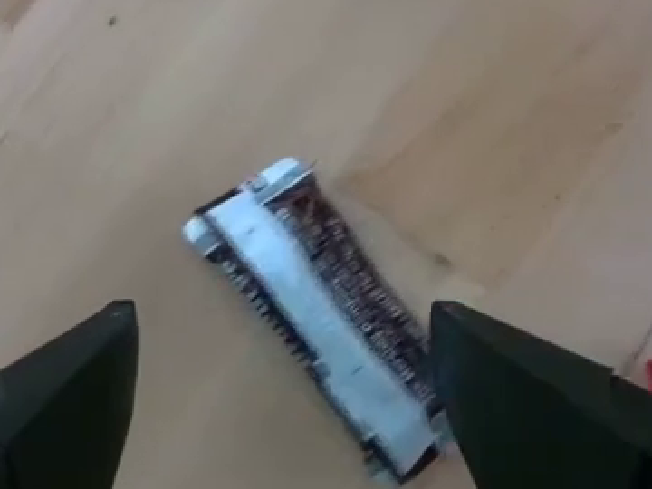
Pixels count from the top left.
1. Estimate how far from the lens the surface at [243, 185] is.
The surface at [243, 185] sits about 0.136 m away.
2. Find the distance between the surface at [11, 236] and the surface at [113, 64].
Looks like 0.049 m.
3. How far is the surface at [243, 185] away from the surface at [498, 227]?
Best guess: 0.060 m.
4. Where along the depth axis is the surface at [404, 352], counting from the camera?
0.130 m, roughly.
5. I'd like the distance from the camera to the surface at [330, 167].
About 0.141 m.
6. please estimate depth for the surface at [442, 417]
0.130 m.
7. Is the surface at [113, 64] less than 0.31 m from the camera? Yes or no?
Yes.
